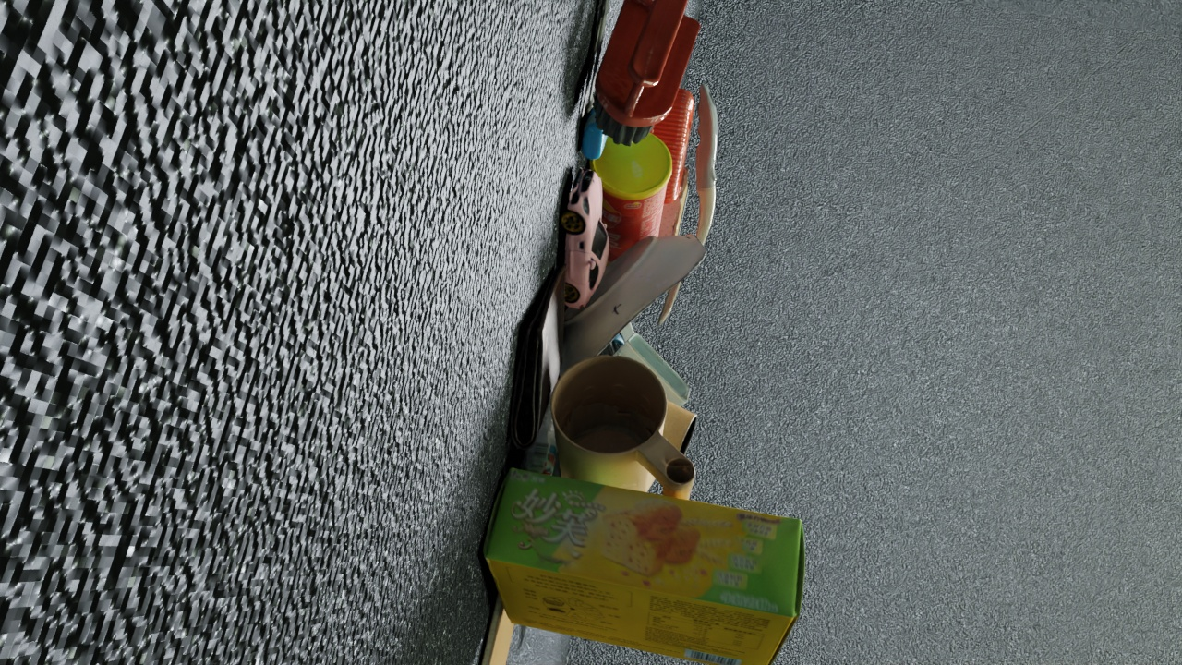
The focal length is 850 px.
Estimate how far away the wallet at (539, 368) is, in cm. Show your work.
Opposite edges: (547, 275), (530, 444)
True size parallel to the image plane: about 12.4 cm
Apparent size = sqrt((547 - 530)^2 + (444 - 275)^2) = 170 px
Depth = focal length * true size / apparent size = 850 * 12.4 / 170 = 62.0 cm
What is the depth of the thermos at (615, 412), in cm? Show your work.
Opposite edges: (552, 413), (693, 414)
True size parallel to the image plane: about 13.8 cm
Apparent size = sqrt((693 - 552)^2 + (414 - 413)^2) = 141 px
Depth = focal length * true size / apparent size = 850 * 13.8 / 141 = 83.2 cm
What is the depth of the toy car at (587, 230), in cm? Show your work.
Opposite edges: (581, 171), (587, 304)
True size parallel to the image plane: about 10.5 cm
Apparent size = sqrt((587 - 581)^2 + (304 - 171)^2) = 133 px
Depth = focal length * true size / apparent size = 850 * 10.5 / 133 = 67.1 cm
